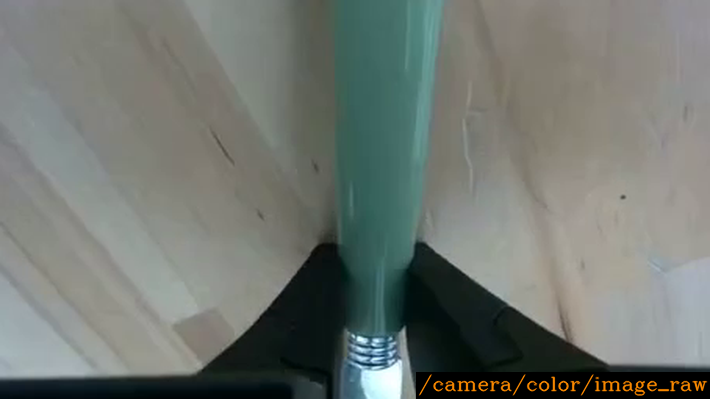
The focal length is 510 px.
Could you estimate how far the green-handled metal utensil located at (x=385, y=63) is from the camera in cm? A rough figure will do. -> around 8 cm
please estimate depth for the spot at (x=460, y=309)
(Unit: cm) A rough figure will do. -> around 8 cm
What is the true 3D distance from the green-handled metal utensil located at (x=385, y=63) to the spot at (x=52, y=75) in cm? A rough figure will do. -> around 5 cm
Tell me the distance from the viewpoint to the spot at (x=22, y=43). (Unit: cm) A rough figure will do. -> around 8 cm
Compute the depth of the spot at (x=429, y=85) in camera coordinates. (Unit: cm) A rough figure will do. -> around 8 cm
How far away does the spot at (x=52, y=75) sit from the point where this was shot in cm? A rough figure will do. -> around 8 cm
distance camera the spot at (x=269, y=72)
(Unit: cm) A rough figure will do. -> around 8 cm
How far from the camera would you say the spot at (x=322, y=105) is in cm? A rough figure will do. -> around 8 cm
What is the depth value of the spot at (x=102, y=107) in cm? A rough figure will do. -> around 8 cm
